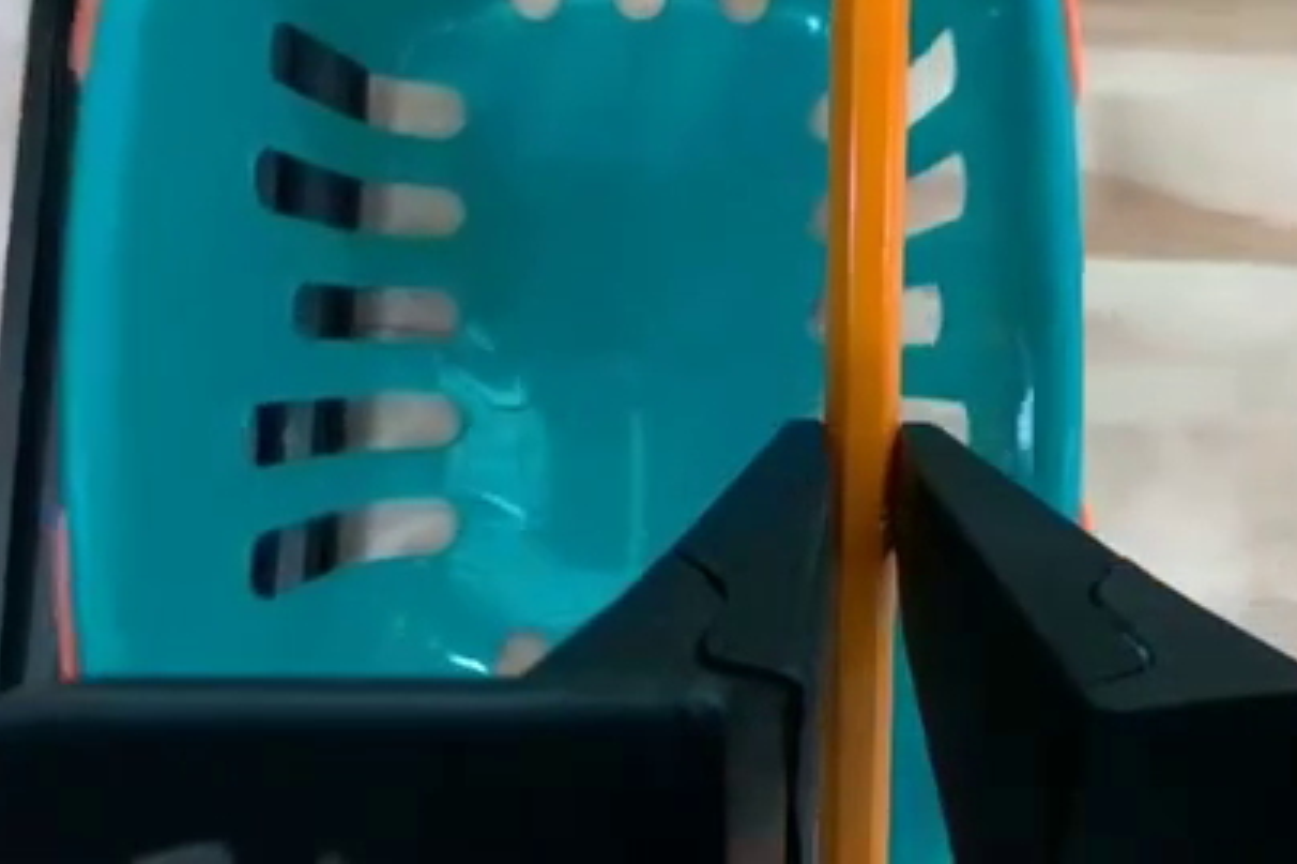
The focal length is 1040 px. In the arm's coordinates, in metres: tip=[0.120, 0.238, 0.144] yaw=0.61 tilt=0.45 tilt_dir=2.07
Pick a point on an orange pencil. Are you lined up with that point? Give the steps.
Orange pencil: at (868, 91)
Going straight down, the gripper lands at: (794, 430)
Gap right in the image ~ -0.003 m
Gap up in the image ~ 0.036 m
Image right, in the arm's axes = (cos(yaw), sin(yaw)) = (cos(0.61), sin(0.61)) = (0.820, 0.573)
Image up, in the arm's axes = (-sin(yaw), cos(yaw)) = (-0.573, 0.820)
Move = gap right * image right + gap up * image up = -0.003 * (0.820, 0.573) + 0.036 * (-0.573, 0.820) = (-0.023, 0.028) m
Target = tip + move = (0.120, 0.238) + (-0.023, 0.028) = (0.097, 0.266) m
Length of the move = sqrt((-0.023)**2 + 0.028**2) = 0.036 m
Lined up (within 0.02 m)? 0.036 >= 0.02, so no
